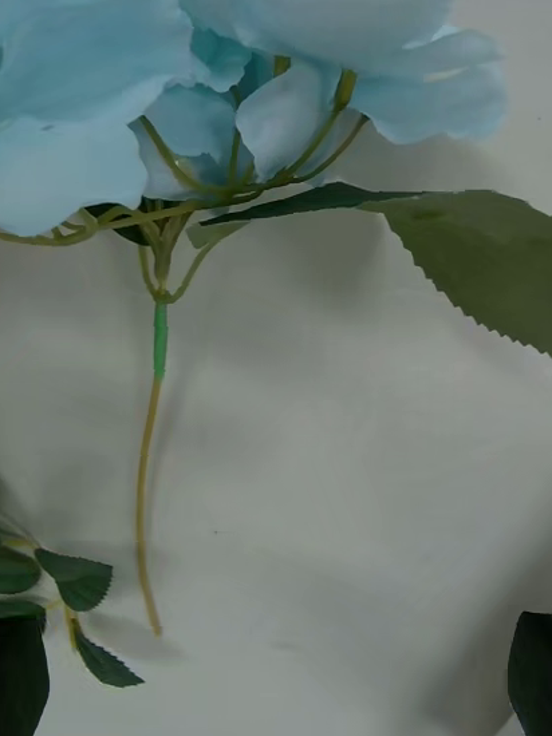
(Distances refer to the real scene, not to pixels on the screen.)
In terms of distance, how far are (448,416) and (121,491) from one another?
136 mm

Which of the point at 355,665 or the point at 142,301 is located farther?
the point at 355,665

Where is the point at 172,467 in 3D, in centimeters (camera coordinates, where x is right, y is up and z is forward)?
(-4.2, -4.1, 21.4)

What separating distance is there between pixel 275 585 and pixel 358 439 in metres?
0.083

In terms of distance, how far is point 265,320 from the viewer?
0.616 ft

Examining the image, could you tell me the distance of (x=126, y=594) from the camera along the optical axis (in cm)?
24.3

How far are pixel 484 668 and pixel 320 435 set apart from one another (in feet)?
0.471

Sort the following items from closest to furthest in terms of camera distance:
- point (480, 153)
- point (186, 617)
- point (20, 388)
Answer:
1. point (480, 153)
2. point (20, 388)
3. point (186, 617)

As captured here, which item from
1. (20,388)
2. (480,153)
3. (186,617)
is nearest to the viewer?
(480,153)

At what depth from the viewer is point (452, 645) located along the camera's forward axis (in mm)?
238

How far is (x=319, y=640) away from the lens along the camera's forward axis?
9.61 inches

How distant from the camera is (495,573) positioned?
22.1 cm

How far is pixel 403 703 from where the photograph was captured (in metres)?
0.255

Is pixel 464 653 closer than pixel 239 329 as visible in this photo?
No

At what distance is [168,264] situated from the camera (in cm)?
17.7

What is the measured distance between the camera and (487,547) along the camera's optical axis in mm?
217

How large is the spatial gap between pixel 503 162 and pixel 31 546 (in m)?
0.240

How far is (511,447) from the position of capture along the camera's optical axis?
7.82 inches

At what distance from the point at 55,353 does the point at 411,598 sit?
0.182m

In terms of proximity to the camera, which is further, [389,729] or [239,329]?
[389,729]

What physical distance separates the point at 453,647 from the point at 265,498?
11.5 cm

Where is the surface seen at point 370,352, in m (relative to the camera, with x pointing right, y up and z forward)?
(0.034, 0.005, 0.189)

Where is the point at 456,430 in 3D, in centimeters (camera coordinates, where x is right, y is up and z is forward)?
(6.7, -2.3, 19.8)
